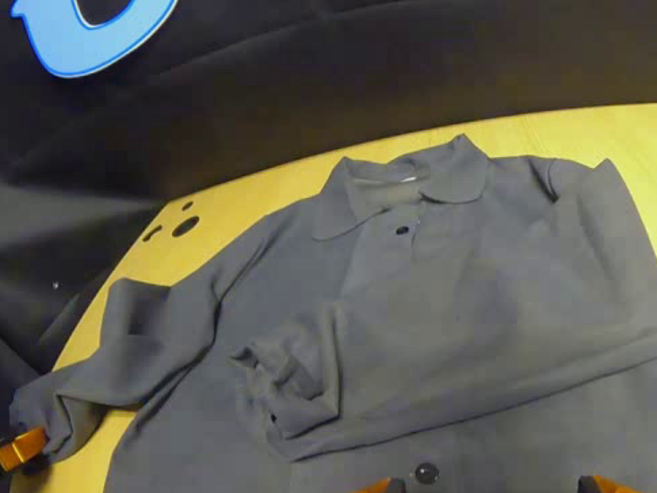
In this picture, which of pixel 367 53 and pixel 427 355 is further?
pixel 367 53

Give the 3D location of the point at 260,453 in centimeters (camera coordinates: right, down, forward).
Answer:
(-5.9, 16.2, 28.1)

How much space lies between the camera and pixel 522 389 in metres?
0.22

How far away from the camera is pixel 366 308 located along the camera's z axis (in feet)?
1.16

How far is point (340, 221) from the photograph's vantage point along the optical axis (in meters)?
0.52

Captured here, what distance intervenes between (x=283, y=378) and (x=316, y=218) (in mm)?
275

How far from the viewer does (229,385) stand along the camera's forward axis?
0.36m

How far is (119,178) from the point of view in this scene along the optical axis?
0.77 m

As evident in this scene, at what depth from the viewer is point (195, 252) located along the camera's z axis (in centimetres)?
63.4

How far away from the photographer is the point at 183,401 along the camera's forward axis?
14.49 inches

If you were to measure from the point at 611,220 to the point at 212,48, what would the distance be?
22.08 inches

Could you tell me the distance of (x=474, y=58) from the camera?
20.79 inches

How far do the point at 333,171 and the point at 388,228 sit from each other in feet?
0.52

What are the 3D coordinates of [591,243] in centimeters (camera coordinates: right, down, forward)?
(20.2, -0.8, 29.5)

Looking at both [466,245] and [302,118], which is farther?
[302,118]

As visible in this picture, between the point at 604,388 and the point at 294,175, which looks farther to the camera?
the point at 294,175

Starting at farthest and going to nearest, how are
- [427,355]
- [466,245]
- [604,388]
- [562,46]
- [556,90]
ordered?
[556,90] > [562,46] > [466,245] > [427,355] > [604,388]

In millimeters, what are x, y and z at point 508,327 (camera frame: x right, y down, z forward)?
(111, 57, 250)

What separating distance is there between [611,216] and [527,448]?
23.1 cm

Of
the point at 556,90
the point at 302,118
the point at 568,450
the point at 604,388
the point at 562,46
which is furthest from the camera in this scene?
the point at 302,118

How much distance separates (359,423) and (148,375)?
24.6 centimetres

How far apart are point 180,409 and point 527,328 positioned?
0.31 meters

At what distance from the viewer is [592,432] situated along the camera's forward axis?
192mm
